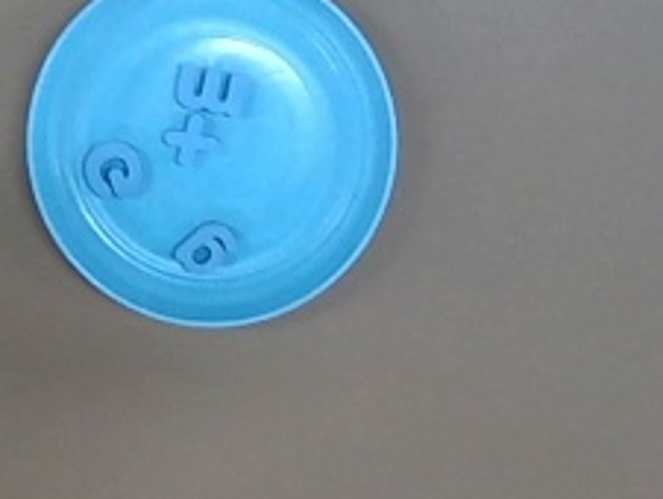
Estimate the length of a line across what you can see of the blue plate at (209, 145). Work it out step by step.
Real size ≈ 19.5 cm
Edges: (27, 142), (394, 142)
Apparent size = 394 - 27 = 367 px
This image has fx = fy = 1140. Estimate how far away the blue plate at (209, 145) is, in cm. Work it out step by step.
Distance from the camera = focal length · real size / apparent size = 1140 · 19.5 / 367 = 60.6 cm
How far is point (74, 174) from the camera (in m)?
0.620
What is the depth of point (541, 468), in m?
0.673
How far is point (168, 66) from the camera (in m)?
0.612
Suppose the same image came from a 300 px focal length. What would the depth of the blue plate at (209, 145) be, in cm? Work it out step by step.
Distance from the camera = focal length · real size / apparent size = 300 · 19.5 / 367 = 15.9 cm
